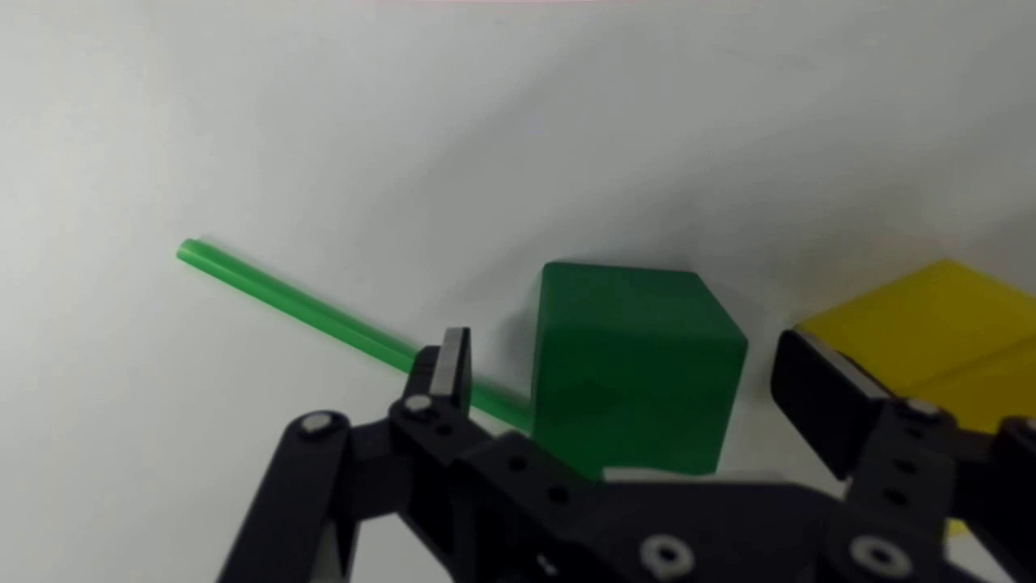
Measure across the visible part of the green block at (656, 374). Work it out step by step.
True size ≈ 5.4 cm
Edge pixels: (533, 364), (739, 381)
Size in the image = √((739 - 533)² + (381 - 364)²) = 207 px
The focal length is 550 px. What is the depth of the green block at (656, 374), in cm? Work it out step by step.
Depth = focal length · true size / size in the image = 550 · 5.4 / 207 = 14.3 cm
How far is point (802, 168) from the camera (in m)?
0.16
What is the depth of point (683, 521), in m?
0.07
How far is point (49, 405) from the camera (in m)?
0.21
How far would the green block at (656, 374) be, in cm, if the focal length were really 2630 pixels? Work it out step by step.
Depth = focal length · true size / size in the image = 2630 · 5.4 / 207 = 68.6 cm
